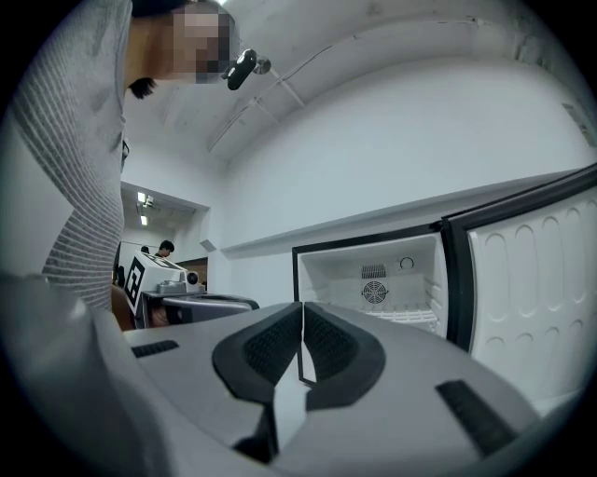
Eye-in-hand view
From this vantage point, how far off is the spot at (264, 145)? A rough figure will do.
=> approx. 68 inches
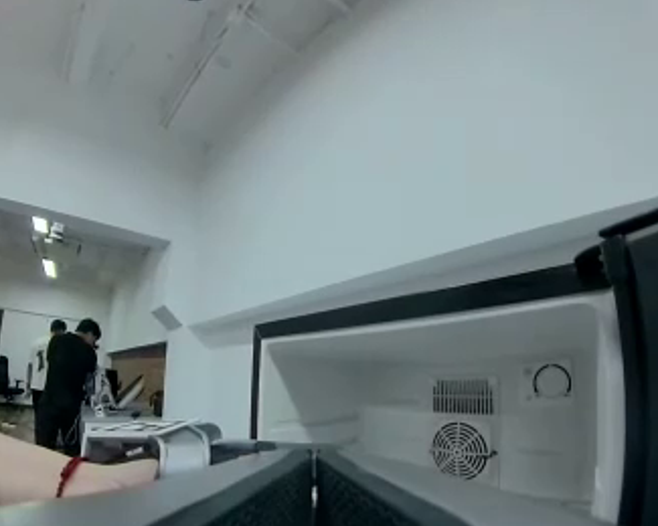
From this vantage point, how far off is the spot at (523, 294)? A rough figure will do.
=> approx. 7 inches
